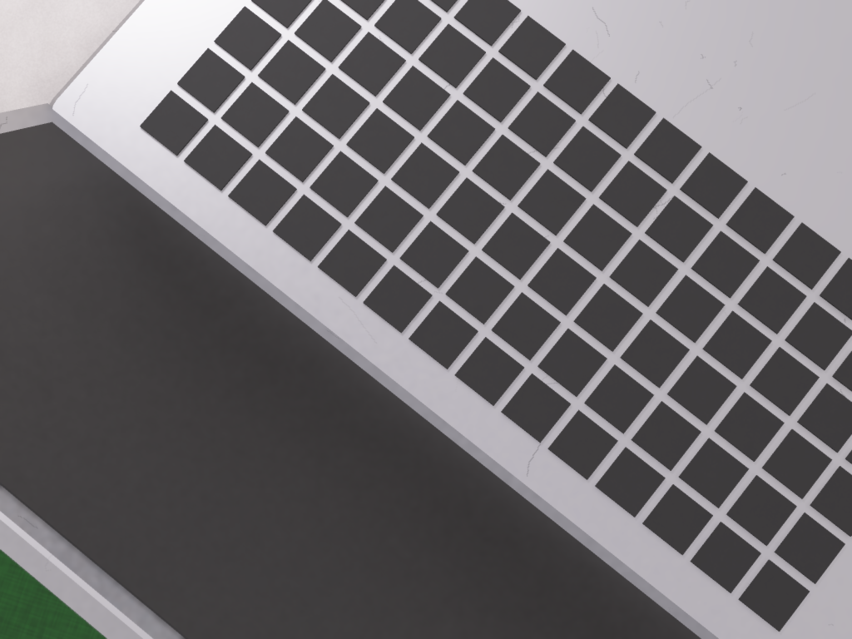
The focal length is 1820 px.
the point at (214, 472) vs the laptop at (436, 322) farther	The laptop at (436, 322).
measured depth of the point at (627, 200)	59.6cm.
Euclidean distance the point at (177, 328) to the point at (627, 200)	16.0cm.
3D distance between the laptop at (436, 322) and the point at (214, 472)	13.5cm.
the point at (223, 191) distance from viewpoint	59.6cm.
